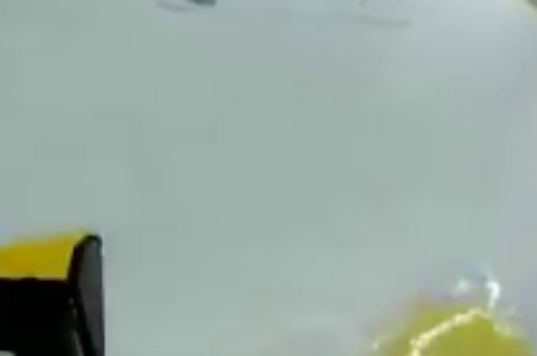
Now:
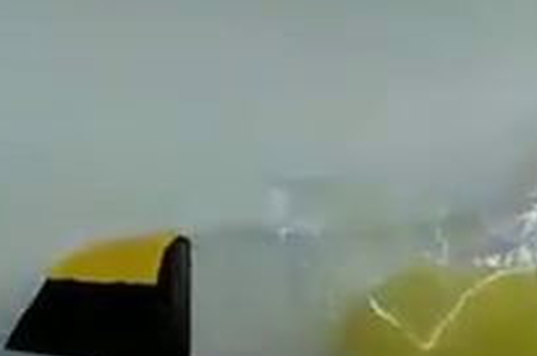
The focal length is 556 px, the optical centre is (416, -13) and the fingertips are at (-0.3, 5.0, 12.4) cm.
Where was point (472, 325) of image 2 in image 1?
[446, 342]
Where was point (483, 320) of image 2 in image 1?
[453, 338]
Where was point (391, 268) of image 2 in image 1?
[385, 334]
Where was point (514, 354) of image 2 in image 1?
[480, 353]
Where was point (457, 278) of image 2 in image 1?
[428, 319]
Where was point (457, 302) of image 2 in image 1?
[430, 331]
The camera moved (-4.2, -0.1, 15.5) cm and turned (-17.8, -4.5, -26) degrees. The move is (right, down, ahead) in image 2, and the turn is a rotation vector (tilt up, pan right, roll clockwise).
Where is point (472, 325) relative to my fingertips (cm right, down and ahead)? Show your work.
Match in image 1: (446, 342)
Lens distortion: too large to triangulate
Estimated depth ≈ 13.5 cm
Right of the camera ≈ 1.6 cm
Down from the camera ≈ 9.5 cm
From the fingertips = (right, down, depth) - fingertips = (1.6, 9.5, 13.5) - (-0.3, 5.0, 12.4) = (1.9, 4.5, 1.1) cm
Between the fingers? no
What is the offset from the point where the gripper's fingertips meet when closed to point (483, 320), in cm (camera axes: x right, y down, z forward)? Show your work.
Match in image 1: (453, 338)
Lens distortion: too large to triangulate
Estimated depth ≈ 13.8 cm
Right of the camera ≈ 1.9 cm
Down from the camera ≈ 9.6 cm
From the fingertips = (right, down, depth) - fingertips = (1.9, 9.6, 13.8) - (-0.3, 5.0, 12.4) = (2.2, 4.6, 1.4) cm
Between the fingers? no
